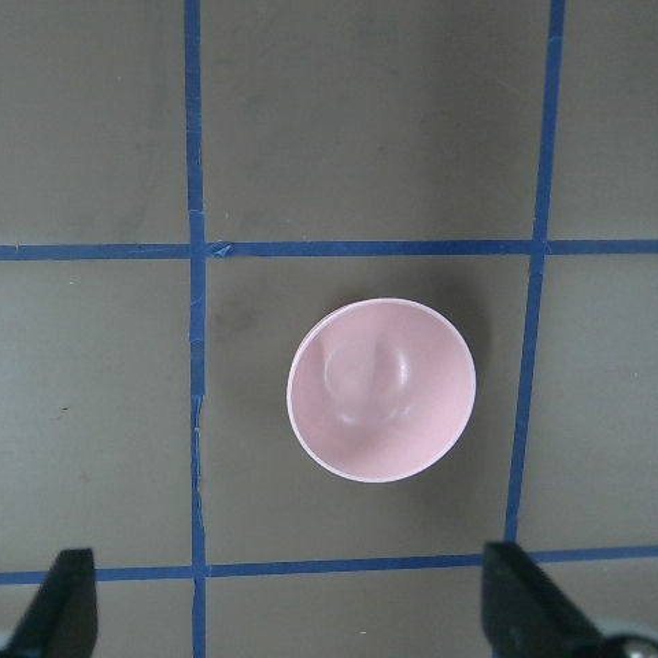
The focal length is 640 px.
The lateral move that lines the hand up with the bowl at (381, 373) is 87 millimeters to the right.
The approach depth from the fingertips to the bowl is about 288 millimeters.
